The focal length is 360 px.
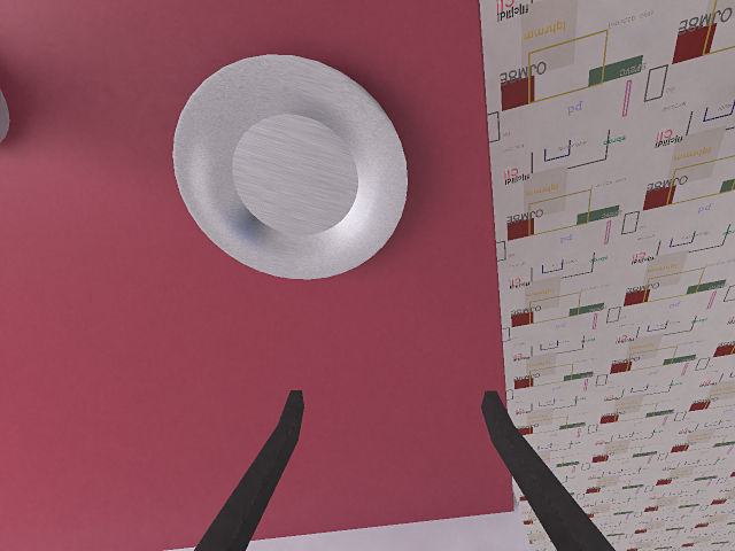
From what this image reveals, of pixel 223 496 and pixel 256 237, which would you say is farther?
pixel 223 496

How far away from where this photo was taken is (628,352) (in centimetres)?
146.6

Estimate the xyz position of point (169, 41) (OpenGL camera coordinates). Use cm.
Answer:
(-13.6, 16.1, -24.8)

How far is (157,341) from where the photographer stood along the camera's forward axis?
1.385 ft

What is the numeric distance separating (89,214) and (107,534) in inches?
32.03

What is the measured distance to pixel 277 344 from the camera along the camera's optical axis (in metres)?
0.427

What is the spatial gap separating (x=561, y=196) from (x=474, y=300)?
2.797 ft

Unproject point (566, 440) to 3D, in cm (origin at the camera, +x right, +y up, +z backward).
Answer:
(102.9, -85.1, -185.8)

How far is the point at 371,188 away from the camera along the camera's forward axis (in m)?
0.302

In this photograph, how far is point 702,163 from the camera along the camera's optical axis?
3.293 feet

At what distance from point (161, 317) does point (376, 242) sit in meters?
0.260

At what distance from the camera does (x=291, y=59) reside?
238 mm

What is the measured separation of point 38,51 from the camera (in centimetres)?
25.1

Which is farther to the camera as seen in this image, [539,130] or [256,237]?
[539,130]

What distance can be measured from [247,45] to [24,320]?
39.6 centimetres

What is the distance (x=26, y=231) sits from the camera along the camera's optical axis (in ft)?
1.097

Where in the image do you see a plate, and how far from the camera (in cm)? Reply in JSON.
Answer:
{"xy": [289, 167], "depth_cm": 29.6}

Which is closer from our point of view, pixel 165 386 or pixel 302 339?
pixel 302 339
